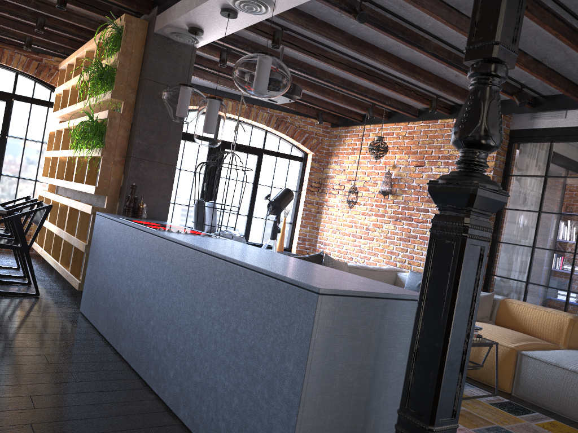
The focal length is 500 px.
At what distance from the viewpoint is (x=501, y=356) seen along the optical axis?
12.9 feet

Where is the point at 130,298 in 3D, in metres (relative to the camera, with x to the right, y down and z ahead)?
(-1.01, 0.50, 3.18)

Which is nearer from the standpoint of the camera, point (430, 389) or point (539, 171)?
point (430, 389)

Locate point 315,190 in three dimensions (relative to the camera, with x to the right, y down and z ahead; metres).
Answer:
(0.42, -0.46, 7.88)

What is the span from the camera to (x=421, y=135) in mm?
6400

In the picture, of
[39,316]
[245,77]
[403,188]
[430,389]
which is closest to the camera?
[430,389]

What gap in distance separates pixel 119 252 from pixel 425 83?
10.9 feet

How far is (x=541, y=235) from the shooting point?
5.18 metres

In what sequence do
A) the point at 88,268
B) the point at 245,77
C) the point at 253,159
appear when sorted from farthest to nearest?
the point at 253,159 → the point at 88,268 → the point at 245,77

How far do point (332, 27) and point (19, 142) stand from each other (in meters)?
41.5

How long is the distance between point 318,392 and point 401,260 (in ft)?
15.8

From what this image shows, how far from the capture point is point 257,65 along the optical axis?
2863mm

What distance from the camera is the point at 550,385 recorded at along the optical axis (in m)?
3.62

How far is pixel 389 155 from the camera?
6.80m

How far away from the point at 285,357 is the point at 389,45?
348 cm

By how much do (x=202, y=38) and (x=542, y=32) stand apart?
264cm

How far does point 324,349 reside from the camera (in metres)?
1.75

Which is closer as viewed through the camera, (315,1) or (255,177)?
(315,1)

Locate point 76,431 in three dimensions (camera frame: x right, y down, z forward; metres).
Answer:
(-0.91, 0.91, 2.15)

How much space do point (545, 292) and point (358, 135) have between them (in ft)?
11.2

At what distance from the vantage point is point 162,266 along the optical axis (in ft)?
9.31

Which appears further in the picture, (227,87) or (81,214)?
(227,87)

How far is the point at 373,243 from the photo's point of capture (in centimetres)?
682
